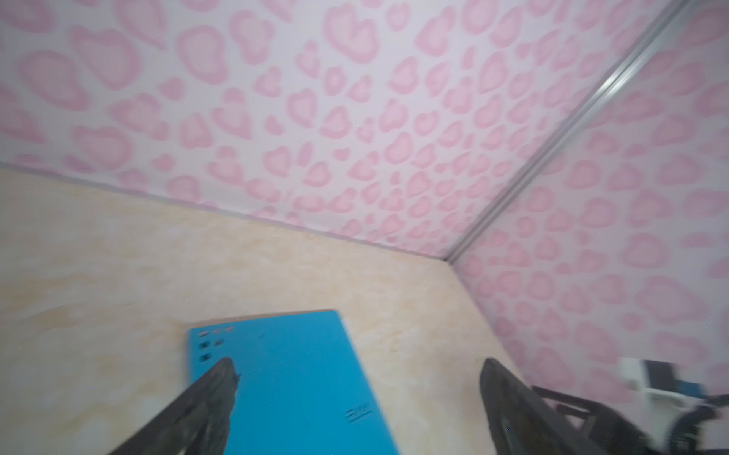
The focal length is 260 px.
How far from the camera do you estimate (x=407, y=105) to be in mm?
521

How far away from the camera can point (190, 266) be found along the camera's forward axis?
15.28 inches

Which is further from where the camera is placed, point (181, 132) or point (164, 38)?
point (181, 132)

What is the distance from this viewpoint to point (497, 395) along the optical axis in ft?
0.27

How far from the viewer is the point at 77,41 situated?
33.5 centimetres

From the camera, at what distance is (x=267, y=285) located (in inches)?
17.02

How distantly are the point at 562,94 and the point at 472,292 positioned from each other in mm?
553

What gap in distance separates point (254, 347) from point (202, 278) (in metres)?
0.13

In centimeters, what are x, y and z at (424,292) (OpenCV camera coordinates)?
(17.3, 15.4, 63.6)

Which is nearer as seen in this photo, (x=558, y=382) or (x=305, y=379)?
(x=305, y=379)

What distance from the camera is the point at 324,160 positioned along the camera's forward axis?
0.54 m

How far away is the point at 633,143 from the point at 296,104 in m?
0.74

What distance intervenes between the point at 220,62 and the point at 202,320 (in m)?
0.36

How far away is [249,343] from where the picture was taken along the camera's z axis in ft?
1.13

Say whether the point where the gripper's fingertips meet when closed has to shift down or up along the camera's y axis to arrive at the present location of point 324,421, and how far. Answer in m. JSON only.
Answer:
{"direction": "down", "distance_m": 0.182}

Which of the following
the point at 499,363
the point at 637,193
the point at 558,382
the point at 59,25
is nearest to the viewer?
the point at 499,363

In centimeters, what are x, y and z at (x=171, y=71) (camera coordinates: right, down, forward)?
(-27.4, -21.9, 38.1)

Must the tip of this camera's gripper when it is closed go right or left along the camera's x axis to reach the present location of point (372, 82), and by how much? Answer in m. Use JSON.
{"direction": "right", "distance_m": 0.032}

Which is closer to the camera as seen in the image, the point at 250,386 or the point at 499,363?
the point at 499,363

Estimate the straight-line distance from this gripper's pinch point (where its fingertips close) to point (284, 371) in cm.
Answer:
29.6

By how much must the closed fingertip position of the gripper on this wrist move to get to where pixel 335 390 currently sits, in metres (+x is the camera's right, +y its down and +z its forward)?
(-0.028, 0.164, 0.265)

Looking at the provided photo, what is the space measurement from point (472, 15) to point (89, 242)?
68.7 centimetres

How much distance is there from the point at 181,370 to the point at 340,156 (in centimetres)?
42.4

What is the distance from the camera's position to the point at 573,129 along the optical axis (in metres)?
0.65

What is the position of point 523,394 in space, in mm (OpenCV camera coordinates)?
(49, 45, 73)

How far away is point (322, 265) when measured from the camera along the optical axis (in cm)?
52.7

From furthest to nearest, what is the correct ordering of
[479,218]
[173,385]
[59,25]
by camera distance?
[479,218], [59,25], [173,385]
